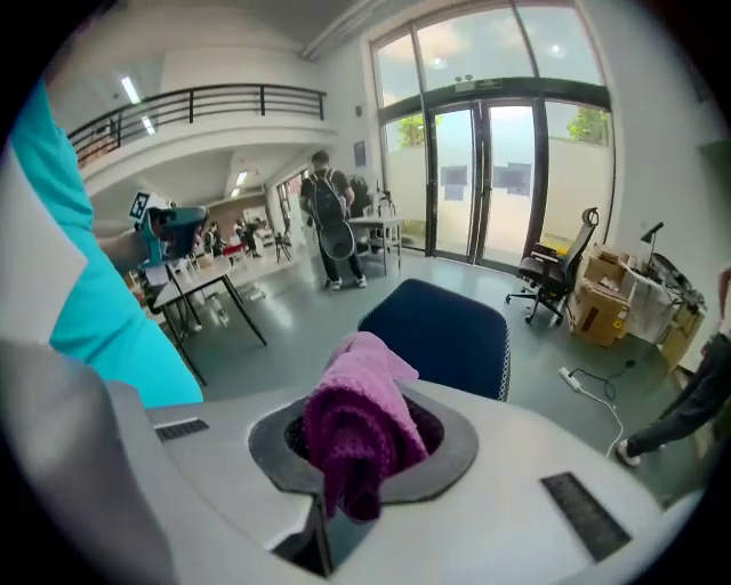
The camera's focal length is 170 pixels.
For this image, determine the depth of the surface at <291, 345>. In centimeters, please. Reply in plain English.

Measured from the camera, the surface at <291, 345> is 140.1 cm away.

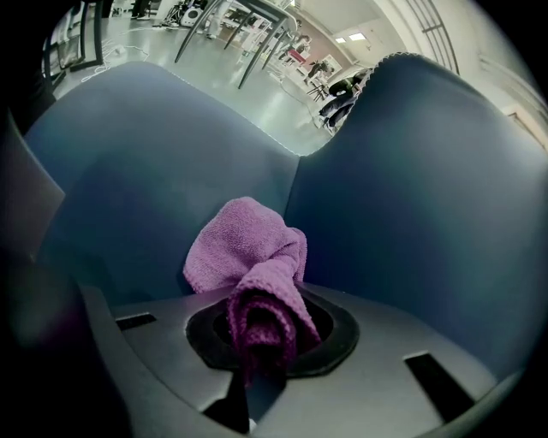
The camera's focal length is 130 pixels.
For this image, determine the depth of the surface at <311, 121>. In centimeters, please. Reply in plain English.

Measured from the camera, the surface at <311, 121> is 160.6 cm away.

